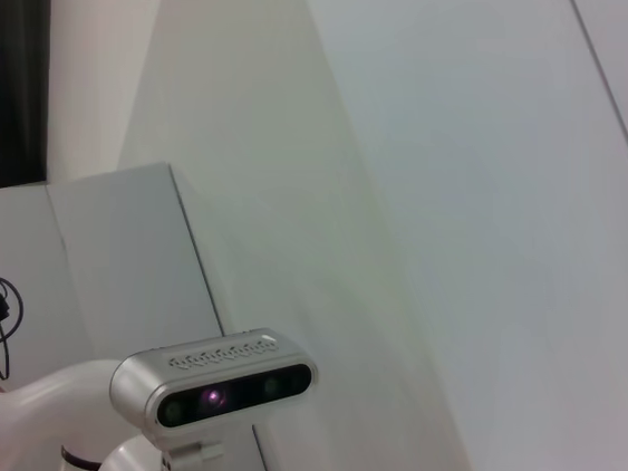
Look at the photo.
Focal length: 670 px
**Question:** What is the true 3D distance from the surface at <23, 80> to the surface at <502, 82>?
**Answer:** ~3.14 m

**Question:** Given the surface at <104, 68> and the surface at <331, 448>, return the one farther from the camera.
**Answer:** the surface at <104, 68>

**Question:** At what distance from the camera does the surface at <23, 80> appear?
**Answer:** ~3.29 m

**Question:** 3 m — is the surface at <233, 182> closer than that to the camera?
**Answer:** yep

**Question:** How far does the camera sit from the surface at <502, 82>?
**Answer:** ~0.62 m

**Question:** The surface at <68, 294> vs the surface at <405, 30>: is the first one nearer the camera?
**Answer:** nope

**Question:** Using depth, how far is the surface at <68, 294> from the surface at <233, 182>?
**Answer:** ~0.56 m

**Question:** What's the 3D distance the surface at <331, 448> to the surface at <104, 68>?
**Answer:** ~1.53 m

